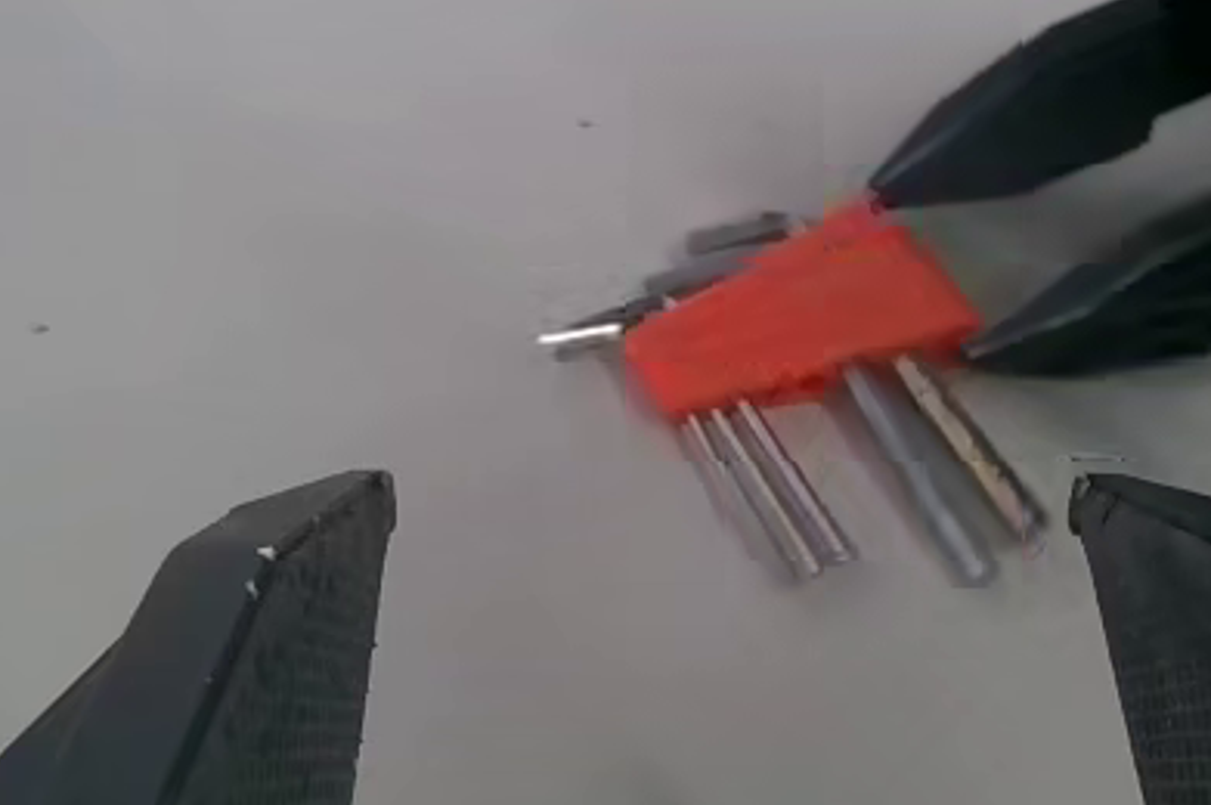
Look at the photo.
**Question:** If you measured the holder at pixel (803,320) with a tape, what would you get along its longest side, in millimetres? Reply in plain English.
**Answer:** The estimated length of the holder at pixel (803,320) is 50 mm.

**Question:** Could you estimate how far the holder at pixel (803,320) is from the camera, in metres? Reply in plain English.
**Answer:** Along the camera's viewing axis, the holder at pixel (803,320) is 0.179 m out.

